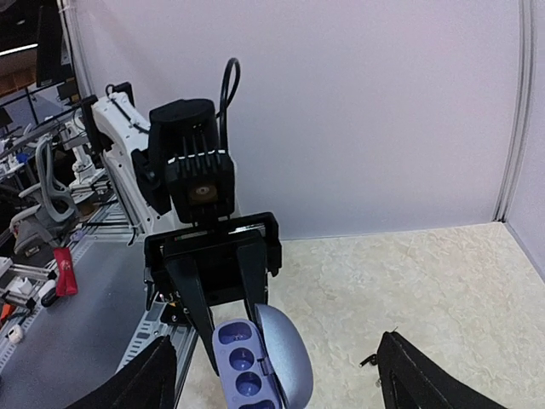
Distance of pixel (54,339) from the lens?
~47.2 centimeters

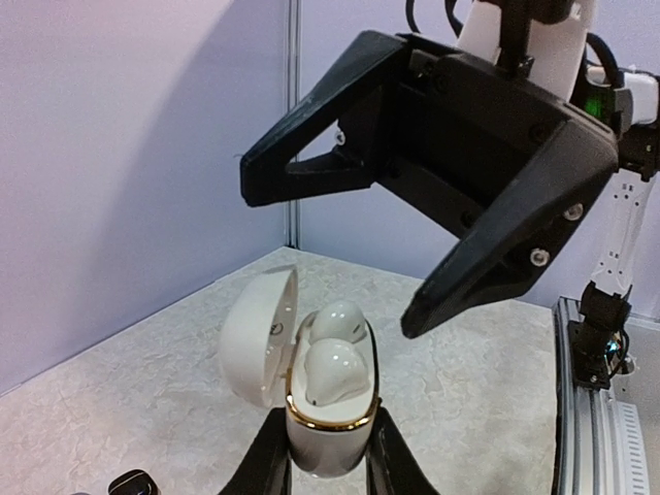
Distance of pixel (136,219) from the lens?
~57.6 centimeters

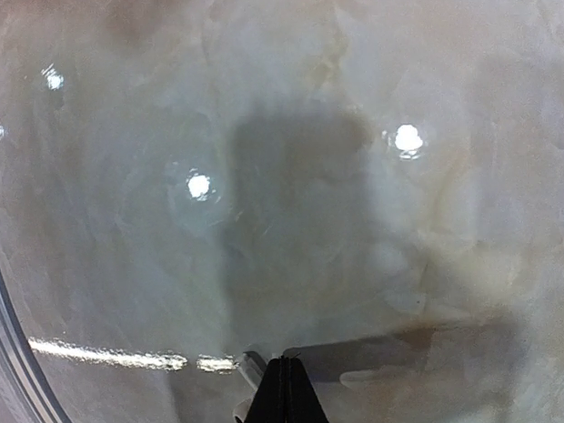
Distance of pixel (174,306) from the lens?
~10.2 centimeters

